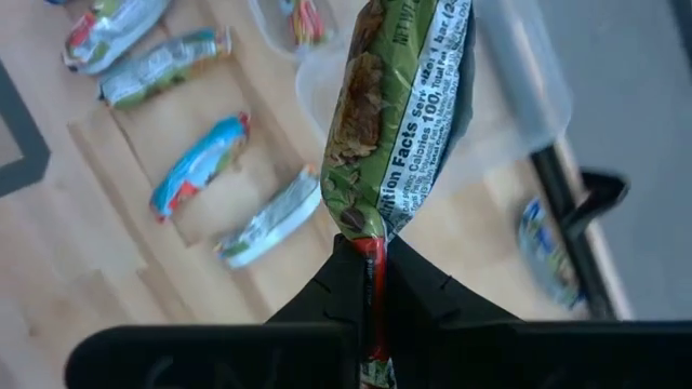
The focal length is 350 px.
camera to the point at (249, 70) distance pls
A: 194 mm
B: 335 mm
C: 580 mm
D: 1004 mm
B: 335 mm
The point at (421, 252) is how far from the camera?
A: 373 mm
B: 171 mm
A: 373 mm
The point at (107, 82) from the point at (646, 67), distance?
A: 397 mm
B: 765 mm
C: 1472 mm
C: 1472 mm
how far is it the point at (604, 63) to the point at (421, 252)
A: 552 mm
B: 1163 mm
B: 1163 mm
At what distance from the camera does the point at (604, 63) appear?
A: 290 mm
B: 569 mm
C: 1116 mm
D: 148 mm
C: 1116 mm
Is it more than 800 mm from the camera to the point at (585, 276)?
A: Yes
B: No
B: No
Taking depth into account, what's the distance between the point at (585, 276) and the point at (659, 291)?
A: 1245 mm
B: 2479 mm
A: 1245 mm
